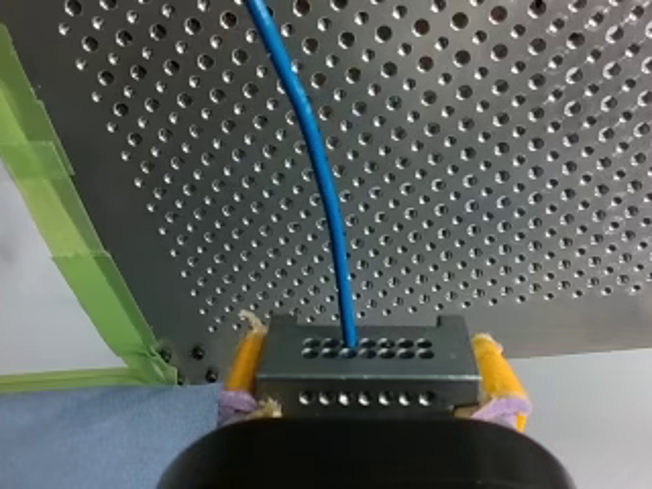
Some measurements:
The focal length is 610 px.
<question>how far away is the spot at x=626, y=206 from the camera in this shot
In cm, please. Tell me briefly.</question>
<answer>38.8cm.</answer>
<question>What's the straight distance from the spot at x=626, y=206 over to the spot at x=3, y=137, in cm? Tell me briefly.</question>
<answer>Close to 39.5cm.</answer>
<question>What's the z-distance of the spot at x=62, y=68 from the camera, in cm? Tell me briefly.</question>
<answer>36.1cm.</answer>
<question>The spot at x=267, y=135 is how far from the camera, in cm? Tell me briefly.</question>
<answer>Roughly 37.7cm from the viewpoint.</answer>
